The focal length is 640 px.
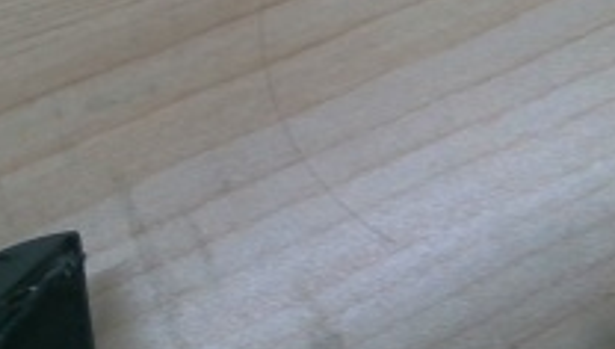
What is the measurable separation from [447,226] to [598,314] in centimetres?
2.8

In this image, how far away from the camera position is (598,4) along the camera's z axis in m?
0.126

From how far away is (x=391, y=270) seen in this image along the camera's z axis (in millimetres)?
105

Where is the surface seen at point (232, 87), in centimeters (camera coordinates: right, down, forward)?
(-1.4, -1.5, 11.7)

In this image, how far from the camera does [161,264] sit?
10.5 cm

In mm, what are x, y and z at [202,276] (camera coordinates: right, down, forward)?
(-17, 17, 104)

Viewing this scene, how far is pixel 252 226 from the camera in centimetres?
10.7

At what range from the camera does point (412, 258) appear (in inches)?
4.16

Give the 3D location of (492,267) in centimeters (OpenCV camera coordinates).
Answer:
(3.1, 1.6, 10.5)

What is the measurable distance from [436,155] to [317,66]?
0.089 feet

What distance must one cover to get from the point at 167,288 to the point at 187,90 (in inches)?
1.42

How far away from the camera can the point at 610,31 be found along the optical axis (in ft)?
0.405

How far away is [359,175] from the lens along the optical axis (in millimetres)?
111

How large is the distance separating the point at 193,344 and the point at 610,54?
0.092m

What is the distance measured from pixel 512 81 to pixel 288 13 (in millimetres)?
44

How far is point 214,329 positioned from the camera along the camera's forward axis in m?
0.101

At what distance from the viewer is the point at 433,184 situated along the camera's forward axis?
0.111 m
